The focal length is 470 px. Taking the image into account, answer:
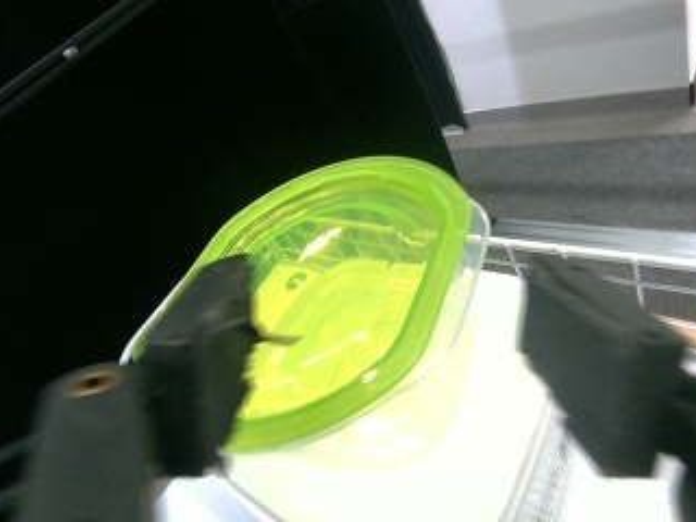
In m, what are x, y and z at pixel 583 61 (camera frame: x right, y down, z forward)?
(0.774, -0.653, 1.537)

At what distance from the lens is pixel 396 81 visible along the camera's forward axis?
3.433 ft

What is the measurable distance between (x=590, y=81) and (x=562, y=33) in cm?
19.2

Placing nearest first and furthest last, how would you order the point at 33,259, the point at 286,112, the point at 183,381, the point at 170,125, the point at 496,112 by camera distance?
the point at 183,381, the point at 33,259, the point at 170,125, the point at 286,112, the point at 496,112

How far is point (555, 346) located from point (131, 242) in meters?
1.123

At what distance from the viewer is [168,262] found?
114.3 cm

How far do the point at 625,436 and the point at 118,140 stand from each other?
111.3cm

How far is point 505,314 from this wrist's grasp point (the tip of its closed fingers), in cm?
39.7

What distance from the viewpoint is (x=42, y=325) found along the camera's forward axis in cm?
99.6

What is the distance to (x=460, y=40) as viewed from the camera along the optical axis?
1706 millimetres

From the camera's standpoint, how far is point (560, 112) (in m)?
1.696

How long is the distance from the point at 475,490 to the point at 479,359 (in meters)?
0.122

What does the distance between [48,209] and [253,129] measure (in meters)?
0.489

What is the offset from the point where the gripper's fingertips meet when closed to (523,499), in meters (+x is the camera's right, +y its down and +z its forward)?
(0.122, 0.172, 0.240)

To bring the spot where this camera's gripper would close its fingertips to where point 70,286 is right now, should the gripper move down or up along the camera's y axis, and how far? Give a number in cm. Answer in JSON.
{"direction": "down", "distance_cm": 4.7}

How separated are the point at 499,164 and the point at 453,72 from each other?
0.427 metres

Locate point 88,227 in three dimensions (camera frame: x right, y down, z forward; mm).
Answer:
(-557, -72, 1011)

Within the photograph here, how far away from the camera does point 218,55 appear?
109.3 cm

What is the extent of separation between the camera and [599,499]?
0.335 meters

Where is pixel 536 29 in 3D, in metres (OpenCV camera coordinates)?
(0.616, -0.759, 1.536)

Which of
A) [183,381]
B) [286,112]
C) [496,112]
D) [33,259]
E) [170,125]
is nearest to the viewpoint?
[183,381]

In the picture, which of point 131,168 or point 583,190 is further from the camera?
point 583,190

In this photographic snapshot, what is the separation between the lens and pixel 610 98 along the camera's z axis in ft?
5.165

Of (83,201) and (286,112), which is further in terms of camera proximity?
(286,112)

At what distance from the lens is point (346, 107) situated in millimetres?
1191

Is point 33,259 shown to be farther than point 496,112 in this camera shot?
No

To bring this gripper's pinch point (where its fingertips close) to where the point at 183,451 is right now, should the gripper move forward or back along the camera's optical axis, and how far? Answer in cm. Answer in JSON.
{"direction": "back", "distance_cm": 3.7}
